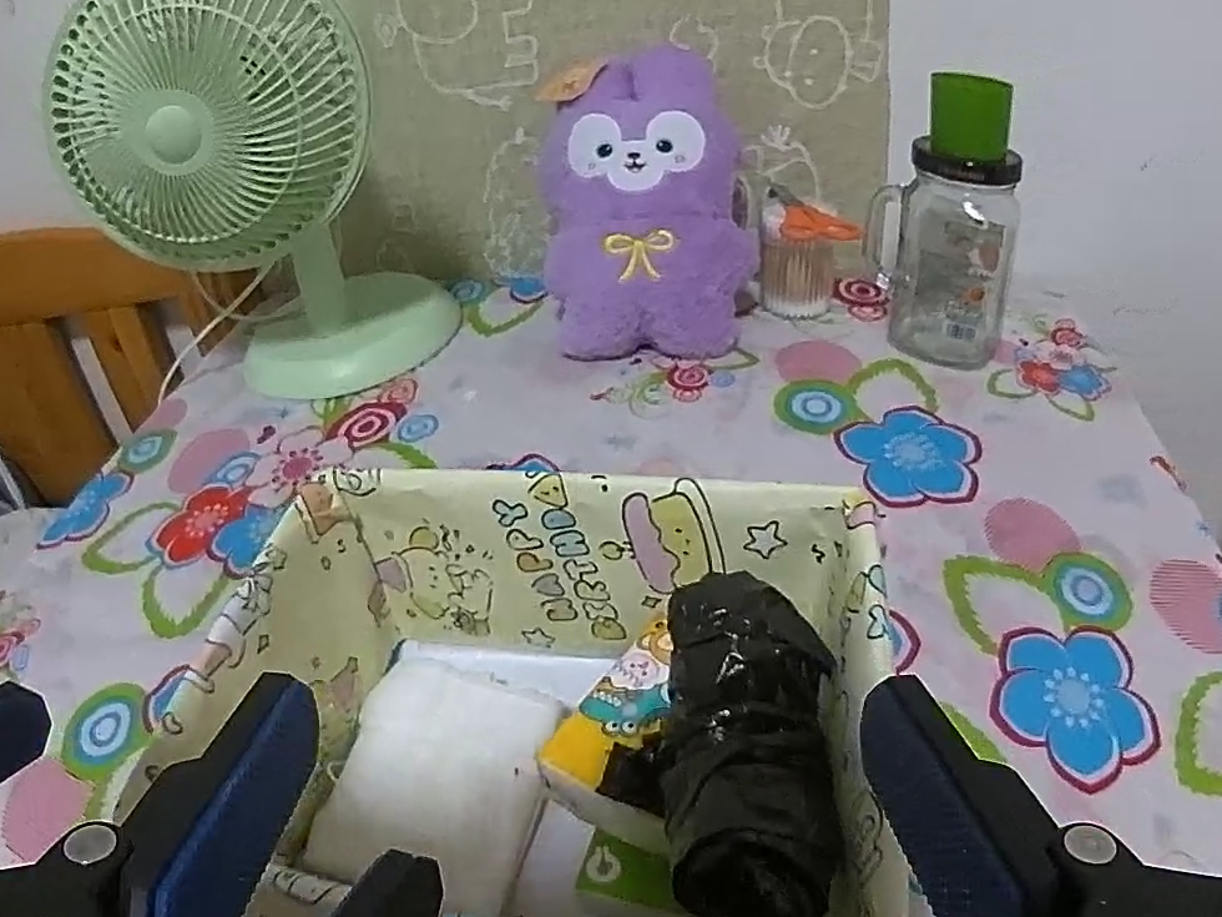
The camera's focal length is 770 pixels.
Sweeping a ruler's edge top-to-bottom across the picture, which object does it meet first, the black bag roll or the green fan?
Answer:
The green fan
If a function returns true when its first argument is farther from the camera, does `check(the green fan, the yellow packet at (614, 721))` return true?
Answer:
Yes
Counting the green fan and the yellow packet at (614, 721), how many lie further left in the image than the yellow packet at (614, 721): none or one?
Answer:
One
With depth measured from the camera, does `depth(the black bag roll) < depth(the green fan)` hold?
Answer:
Yes
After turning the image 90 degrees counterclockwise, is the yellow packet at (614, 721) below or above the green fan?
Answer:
Above
